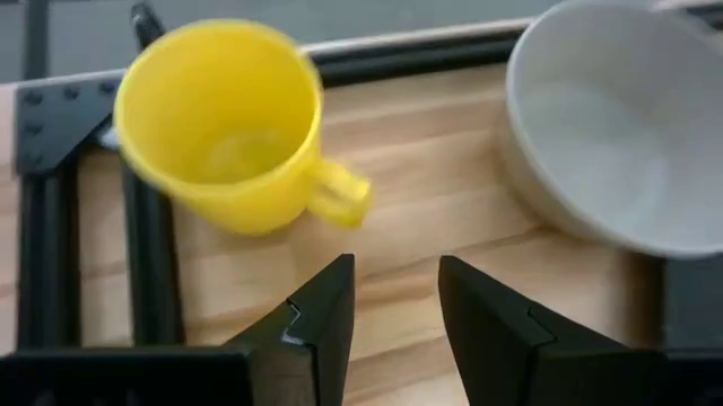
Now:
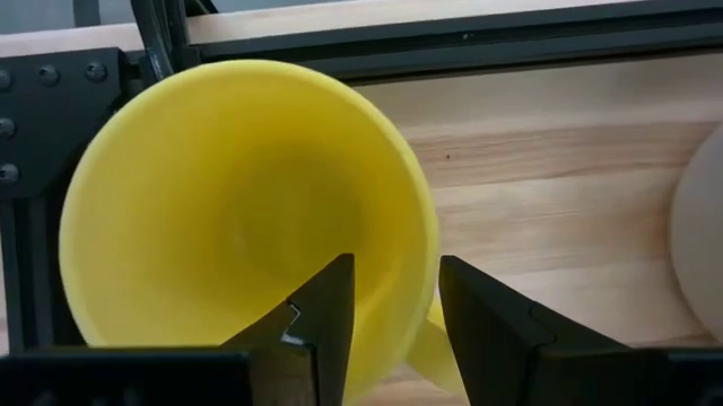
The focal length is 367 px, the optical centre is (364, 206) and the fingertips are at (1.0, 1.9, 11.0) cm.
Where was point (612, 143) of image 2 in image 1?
[456, 116]
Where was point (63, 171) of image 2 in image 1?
[73, 155]
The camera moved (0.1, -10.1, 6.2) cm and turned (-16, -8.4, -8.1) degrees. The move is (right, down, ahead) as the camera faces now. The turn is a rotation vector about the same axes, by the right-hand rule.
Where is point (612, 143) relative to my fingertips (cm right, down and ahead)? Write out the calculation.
Match in image 1: (456, 116)
Lens distortion: small
Without the rotation = (456, 116) rotated by (16, 8.4, 8.1) degrees = (553, 9)
Shift in y = 9 - 143 = -134 px
Pixels from centre = 9 - 206 = -197 px
Depth = (focal length * move down - pixels from centre * move ahead) / shift = (367 * (-10.1) - (-197) * 6.2) / (-134) = (-3706.7 - (-1221.4)) / (-134) = -2485.3 / (-134) = 18.5 cm
Right of the camera = (x - centre x) * depth / focal length = (612 - 364) * 18.5 / 367 = 12.5 cm
Down from the camera = (y - centre y) * depth / focal length = (143 - 206) * 18.5 / 367 = -3.2 cm
From the fingertips = (right, down, depth) - fingertips = (12.5, -3.2, 18.5) - (1.0, 1.9, 11.0) = (11.5, -5.1, 7.5) cm
Between the fingers? no
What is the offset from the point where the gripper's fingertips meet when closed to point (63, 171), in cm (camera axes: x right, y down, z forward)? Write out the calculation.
Match in image 1: (73, 155)
Lens distortion: small
Without the rotation = (73, 155) rotated by (16, 8.4, 8.1) degrees = (147, 16)
Shift in y = 16 - 171 = -155 px
Pixels from centre = 16 - 206 = -190 px
Depth = (focal length * move down - pixels from centre * move ahead) / shift = (367 * (-10.1) - (-190) * 6.2) / (-155) = (-3706.7 - (-1178)) / (-155) = -2528.7 / (-155) = 16.3 cm
Right of the camera = (x - centre x) * depth / focal length = (63 - 364) * 16.3 / 367 = -13.4 cm
Down from the camera = (y - centre y) * depth / focal length = (171 - 206) * 16.3 / 367 = -1.6 cm
From the fingertips = (right, down, depth) - fingertips = (-13.4, -1.6, 16.3) - (1.0, 1.9, 11.0) = (-14.4, -3.5, 5.3) cm
Between the fingers? no
